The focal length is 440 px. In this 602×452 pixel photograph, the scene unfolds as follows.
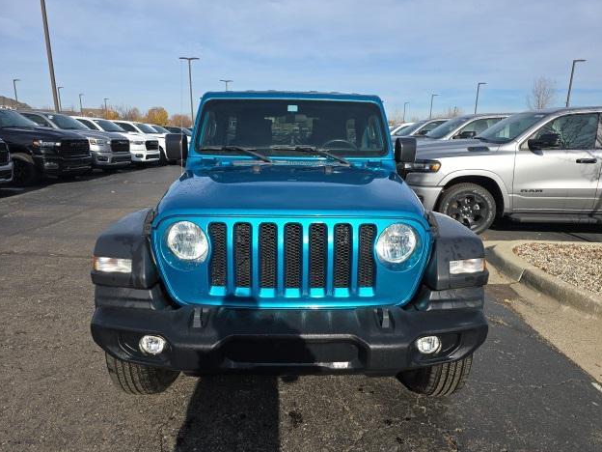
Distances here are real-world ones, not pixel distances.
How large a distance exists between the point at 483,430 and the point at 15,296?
4205mm

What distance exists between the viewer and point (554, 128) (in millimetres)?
6357

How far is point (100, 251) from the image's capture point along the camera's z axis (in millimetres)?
2307

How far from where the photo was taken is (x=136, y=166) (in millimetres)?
18119

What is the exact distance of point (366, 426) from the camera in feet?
8.18

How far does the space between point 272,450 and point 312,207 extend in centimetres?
128

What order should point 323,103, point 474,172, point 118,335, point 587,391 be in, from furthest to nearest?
point 474,172, point 323,103, point 587,391, point 118,335

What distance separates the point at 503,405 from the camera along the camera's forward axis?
2701 mm

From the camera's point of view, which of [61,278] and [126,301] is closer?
[126,301]

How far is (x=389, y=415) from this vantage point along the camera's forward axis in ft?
8.51

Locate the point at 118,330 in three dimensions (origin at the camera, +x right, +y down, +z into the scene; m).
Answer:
(-0.89, 0.51, 2.16)

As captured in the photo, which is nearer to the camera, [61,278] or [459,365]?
[459,365]

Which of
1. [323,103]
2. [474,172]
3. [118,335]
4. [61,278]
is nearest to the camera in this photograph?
[118,335]

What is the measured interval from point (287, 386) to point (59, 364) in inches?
63.3

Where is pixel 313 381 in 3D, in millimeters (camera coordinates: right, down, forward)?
(80, 1027, 2917)

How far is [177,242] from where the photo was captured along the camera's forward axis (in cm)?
227

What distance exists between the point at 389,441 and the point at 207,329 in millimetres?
1173

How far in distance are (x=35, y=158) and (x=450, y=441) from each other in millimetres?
11632

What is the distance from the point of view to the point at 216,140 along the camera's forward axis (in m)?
3.55

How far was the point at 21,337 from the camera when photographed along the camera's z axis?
343 cm

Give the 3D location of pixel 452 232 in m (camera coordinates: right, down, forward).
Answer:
(0.87, 0.04, 2.51)

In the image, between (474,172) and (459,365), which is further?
(474,172)

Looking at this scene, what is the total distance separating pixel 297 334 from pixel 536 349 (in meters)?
2.33
